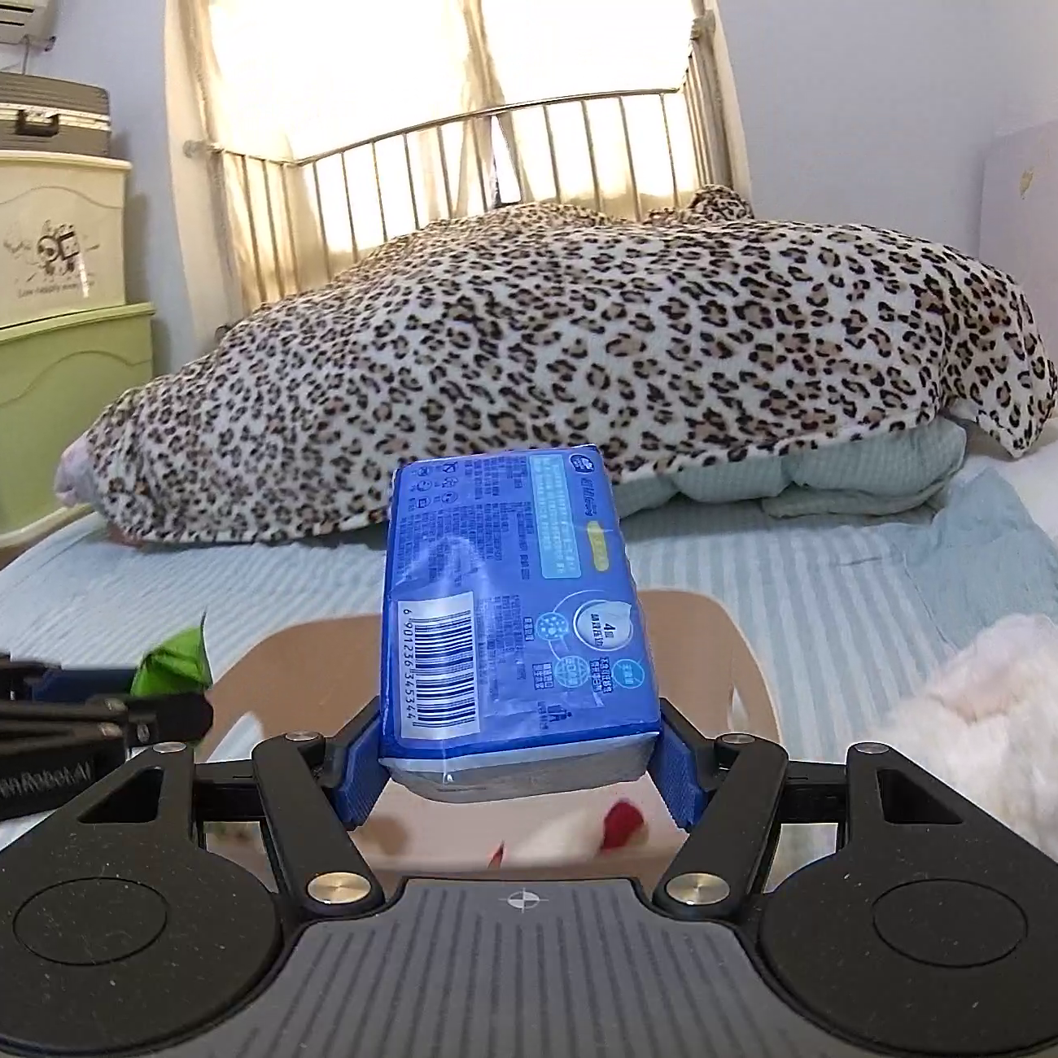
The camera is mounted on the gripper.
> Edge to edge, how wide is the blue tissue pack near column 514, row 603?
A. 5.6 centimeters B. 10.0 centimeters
A
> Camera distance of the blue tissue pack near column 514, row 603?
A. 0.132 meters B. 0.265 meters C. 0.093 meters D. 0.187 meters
A
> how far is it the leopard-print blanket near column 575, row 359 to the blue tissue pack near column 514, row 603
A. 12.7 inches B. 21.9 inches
B
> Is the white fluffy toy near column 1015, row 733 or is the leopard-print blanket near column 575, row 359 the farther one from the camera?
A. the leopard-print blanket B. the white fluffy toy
A
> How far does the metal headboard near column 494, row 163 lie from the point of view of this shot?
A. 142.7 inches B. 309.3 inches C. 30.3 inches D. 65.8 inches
D
